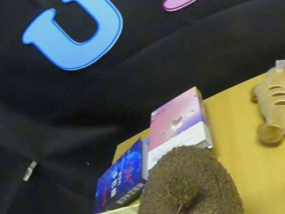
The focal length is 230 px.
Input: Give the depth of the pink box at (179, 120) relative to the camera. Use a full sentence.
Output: From the viewpoint of this photo, the pink box at (179, 120) is 554 mm away.
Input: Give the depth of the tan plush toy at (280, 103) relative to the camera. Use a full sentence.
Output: From the viewpoint of this photo, the tan plush toy at (280, 103) is 407 mm away.
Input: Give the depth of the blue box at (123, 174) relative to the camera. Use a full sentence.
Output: From the viewpoint of this photo, the blue box at (123, 174) is 637 mm away.
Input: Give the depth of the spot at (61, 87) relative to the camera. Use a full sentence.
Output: From the viewpoint of this photo, the spot at (61, 87) is 852 mm away.
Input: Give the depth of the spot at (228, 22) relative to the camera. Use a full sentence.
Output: From the viewpoint of this photo, the spot at (228, 22) is 628 mm away.
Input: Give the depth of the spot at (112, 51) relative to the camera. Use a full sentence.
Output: From the viewpoint of this photo, the spot at (112, 51) is 742 mm away.
